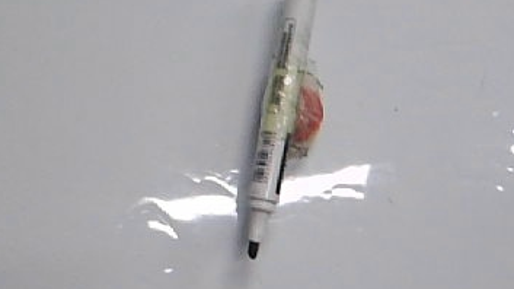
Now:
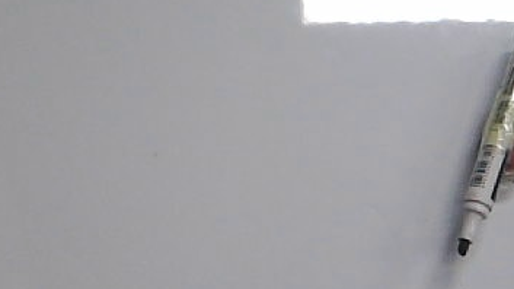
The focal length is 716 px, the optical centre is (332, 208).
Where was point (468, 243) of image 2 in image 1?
[257, 244]
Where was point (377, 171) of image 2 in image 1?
[149, 169]
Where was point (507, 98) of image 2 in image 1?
[281, 73]
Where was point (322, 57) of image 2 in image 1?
[60, 36]
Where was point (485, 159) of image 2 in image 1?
[265, 149]
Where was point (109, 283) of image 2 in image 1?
out of view
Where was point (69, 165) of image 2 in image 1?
out of view
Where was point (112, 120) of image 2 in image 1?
out of view
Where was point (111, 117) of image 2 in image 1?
out of view
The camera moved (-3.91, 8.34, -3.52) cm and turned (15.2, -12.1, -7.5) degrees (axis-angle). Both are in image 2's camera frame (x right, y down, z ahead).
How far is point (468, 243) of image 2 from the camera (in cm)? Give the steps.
Match in image 1: (257, 244)
Lens distortion: small
Without the rotation = (257, 244) rotated by (-15.2, 12.1, 7.5) degrees = (392, 441)
Shift in y = 441 − 243 = 198 px
Pixels from centre = 441 − 208 = 233 px
Depth = (focal length × move down − pixels from centre × move ahead) ÷ shift = (716 × 8.34 − 233 × (-3.52)) ÷ 198 = (5971.44 − (-820.16)) ÷ 198 = 6791.6 ÷ 198 = 34.3 cm
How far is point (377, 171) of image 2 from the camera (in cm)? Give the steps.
Match in image 1: (149, 169)
Lens distortion: small
Without the rotation = (149, 169) rotated by (-15.2, 12.1, 7.5) degrees = (297, 346)
Shift in y = 346 − 171 = 175 px
Pixels from centre = 346 − 208 = 138 px
Depth = (focal length × move down − pixels from centre × move ahead) ÷ shift = (716 × 8.34 − 138 × (-3.52)) ÷ 175 = (5971.44 − (-485.76)) ÷ 175 = 6457.2 ÷ 175 = 36.9 cm
